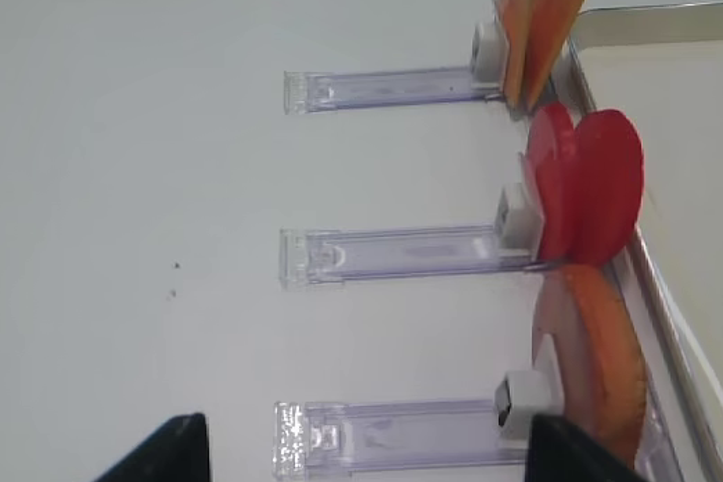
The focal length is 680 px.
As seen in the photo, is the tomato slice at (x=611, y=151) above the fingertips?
yes
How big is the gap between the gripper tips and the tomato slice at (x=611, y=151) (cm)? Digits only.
25.9
